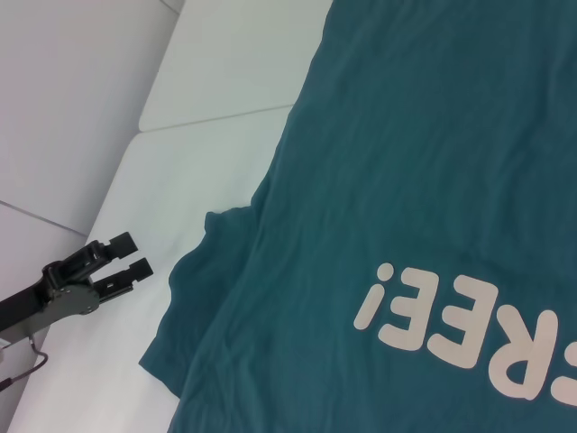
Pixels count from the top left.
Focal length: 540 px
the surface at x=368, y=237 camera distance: 41.4 cm
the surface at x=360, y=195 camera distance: 43.7 cm
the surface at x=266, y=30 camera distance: 66.3 cm
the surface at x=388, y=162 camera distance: 43.0 cm
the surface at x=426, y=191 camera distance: 39.2 cm
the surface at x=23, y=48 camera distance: 76.4 cm
